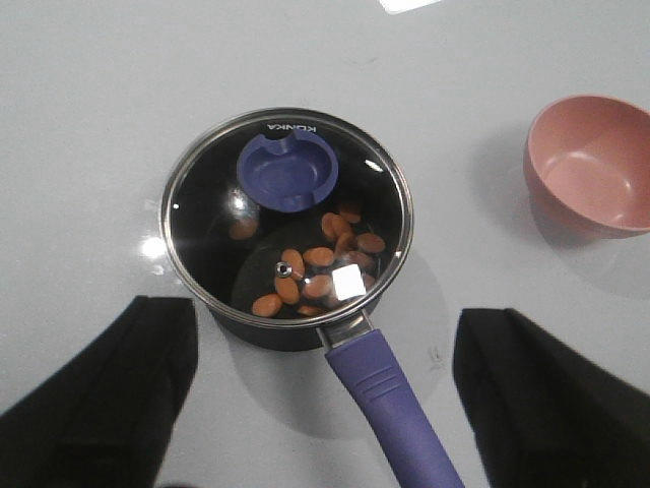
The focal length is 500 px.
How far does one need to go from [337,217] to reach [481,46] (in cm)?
27.5

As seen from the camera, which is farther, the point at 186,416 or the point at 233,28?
the point at 233,28

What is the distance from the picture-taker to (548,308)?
40.9 centimetres

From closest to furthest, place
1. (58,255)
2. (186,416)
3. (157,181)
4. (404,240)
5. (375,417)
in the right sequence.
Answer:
(375,417), (404,240), (186,416), (58,255), (157,181)

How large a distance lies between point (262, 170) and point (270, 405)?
0.180 m

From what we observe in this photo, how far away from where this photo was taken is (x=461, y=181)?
18.20 inches

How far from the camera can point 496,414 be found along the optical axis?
3.37 inches

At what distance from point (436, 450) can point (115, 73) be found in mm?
454

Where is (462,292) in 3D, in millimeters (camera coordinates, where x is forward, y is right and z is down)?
(413, 113, 59)

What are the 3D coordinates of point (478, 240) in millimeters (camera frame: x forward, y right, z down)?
(435, 133, 17)

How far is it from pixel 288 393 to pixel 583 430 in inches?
12.54

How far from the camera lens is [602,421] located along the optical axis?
0.241 ft

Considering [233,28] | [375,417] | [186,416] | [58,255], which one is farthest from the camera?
[233,28]

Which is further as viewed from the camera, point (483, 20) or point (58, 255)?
point (483, 20)

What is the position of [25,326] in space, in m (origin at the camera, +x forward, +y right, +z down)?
(0.387, -0.231, 0.081)

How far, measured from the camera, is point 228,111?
0.493 metres

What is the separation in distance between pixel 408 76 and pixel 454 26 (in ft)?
0.306

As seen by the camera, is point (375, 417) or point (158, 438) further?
point (375, 417)

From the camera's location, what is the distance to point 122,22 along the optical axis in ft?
1.772

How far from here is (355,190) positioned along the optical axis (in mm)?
390

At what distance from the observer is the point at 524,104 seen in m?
0.509

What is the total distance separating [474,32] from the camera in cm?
55.6

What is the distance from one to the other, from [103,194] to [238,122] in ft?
0.515
